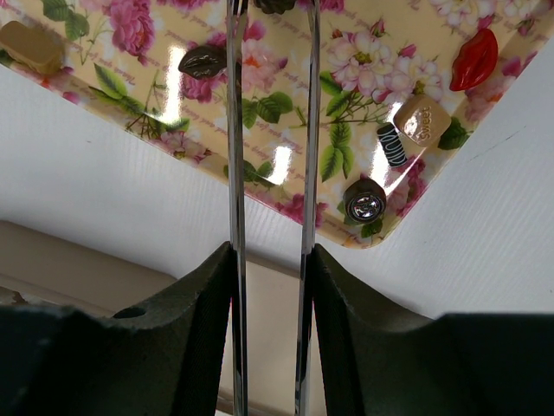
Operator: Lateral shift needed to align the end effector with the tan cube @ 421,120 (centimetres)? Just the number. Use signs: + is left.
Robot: -8.5
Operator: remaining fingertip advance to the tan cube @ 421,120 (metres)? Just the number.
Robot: 0.082
